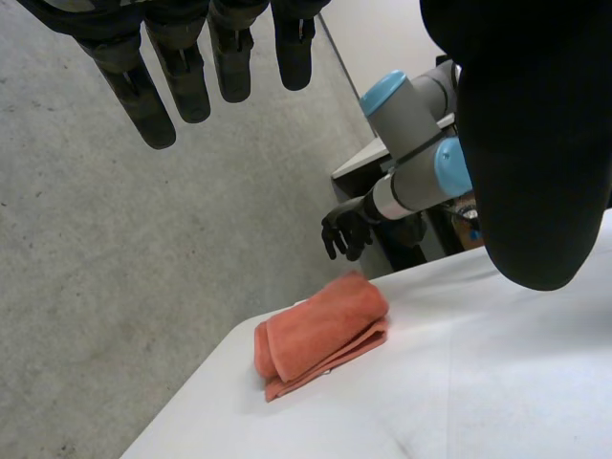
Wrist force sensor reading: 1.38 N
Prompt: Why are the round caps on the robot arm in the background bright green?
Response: They're light blue, not green.

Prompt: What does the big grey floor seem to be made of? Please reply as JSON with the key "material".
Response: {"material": "concrete"}

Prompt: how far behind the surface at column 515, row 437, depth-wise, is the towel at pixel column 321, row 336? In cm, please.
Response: 26cm

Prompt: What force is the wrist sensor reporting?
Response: The wrist sensor is reporting a force of 1.38 N.

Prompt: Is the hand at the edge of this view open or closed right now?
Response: The hand looks open, with its fingers extended and nothing held in them.

